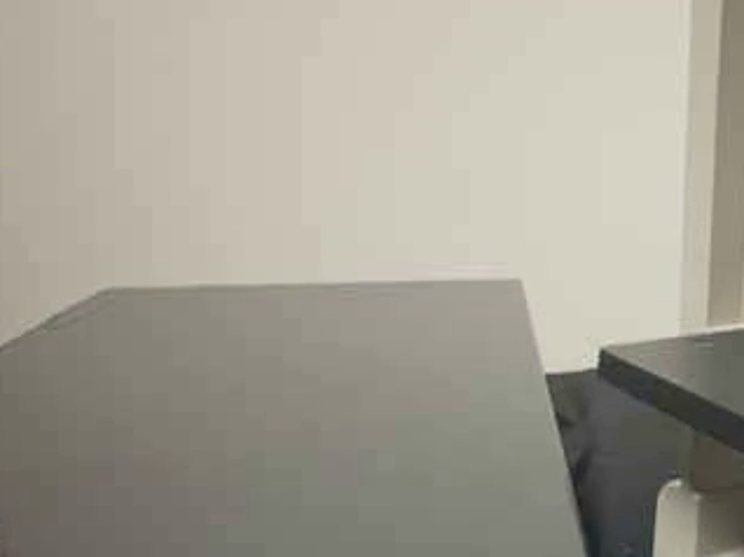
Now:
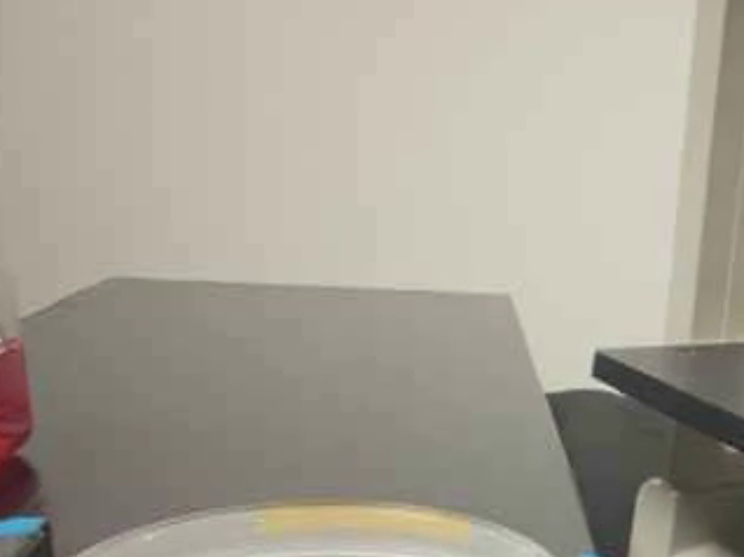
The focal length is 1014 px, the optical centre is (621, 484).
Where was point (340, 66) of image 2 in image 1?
[336, 45]
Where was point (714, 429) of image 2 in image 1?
[734, 438]
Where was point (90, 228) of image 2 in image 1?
[95, 231]
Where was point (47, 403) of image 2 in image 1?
[13, 444]
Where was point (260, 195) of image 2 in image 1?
[264, 185]
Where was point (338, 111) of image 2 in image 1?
[337, 92]
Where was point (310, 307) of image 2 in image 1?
[306, 309]
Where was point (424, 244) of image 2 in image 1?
[435, 225]
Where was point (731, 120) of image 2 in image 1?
[738, 81]
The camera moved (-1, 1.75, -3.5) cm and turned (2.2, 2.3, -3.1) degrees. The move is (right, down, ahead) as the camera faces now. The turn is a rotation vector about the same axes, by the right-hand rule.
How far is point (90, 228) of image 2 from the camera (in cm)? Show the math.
Match in image 1: (95, 231)
Lens distortion: too large to triangulate
Estimated depth ≈ 102.8 cm
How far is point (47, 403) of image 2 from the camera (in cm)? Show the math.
Match in image 1: (13, 444)
Lens distortion: too large to triangulate
Estimated depth ≈ 37.9 cm
